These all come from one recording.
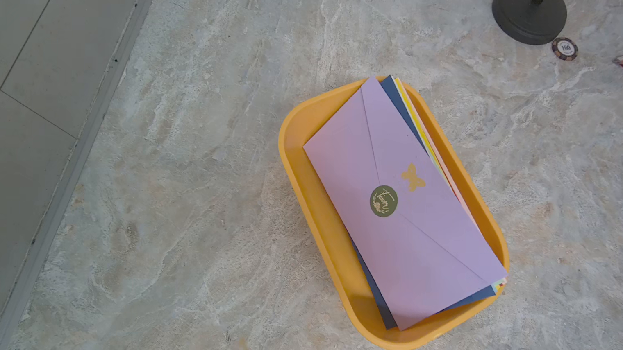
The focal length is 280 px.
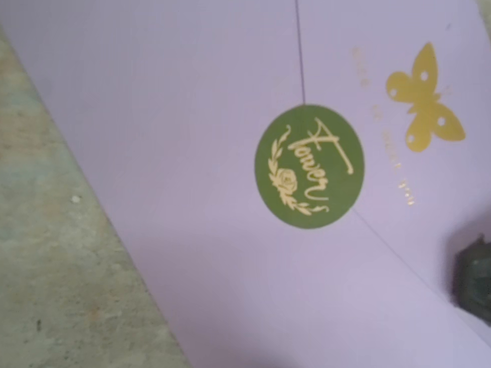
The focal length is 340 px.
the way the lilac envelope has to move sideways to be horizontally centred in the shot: right.
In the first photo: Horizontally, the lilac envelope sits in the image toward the right.
